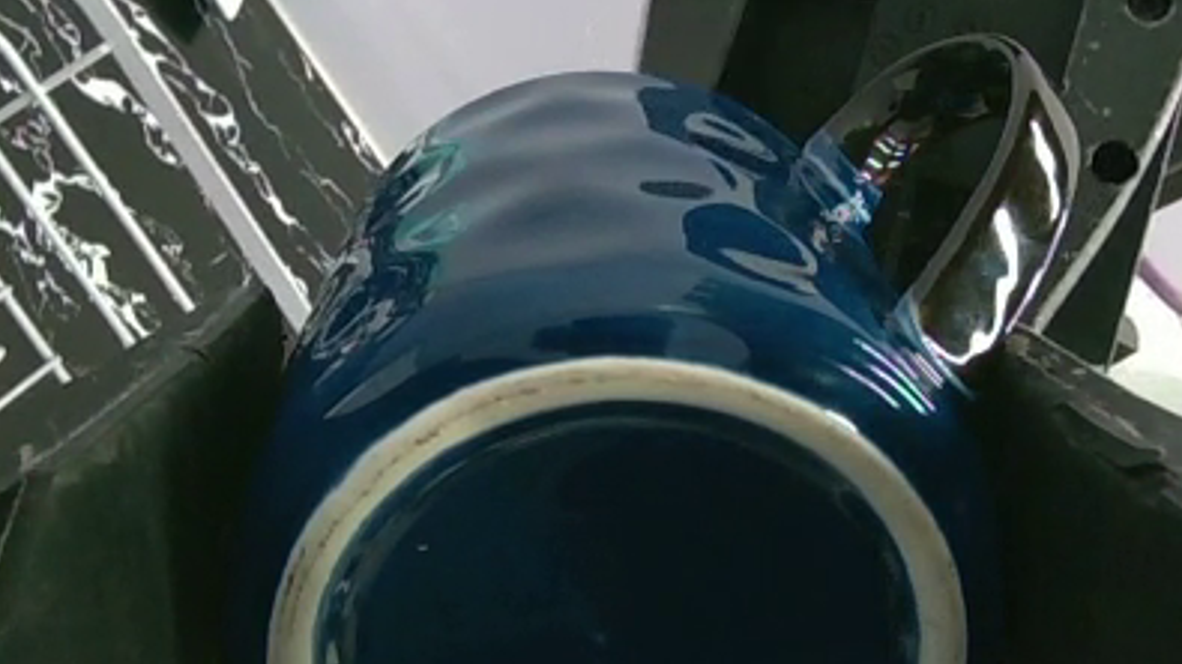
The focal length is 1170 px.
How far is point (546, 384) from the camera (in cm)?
10.4
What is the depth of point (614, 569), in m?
0.112
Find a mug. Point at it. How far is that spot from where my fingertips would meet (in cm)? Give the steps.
Where the fingertips would meet: pixel (623, 324), depth ≈ 14.9 cm
Mug: pixel (617, 578), depth ≈ 11.2 cm
Ahead = object depth - fingertip depth = 11.2 - 14.9 = -3.7 cm
Right of the fingertips ≈ 0.0 cm
Down from the fingertips ≈ 2.0 cm
Distance = √(ahead² + right² + down²) = √((-3.7)² + 0.0² + 2.0²) = 4.2 cm
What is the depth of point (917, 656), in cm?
11.4
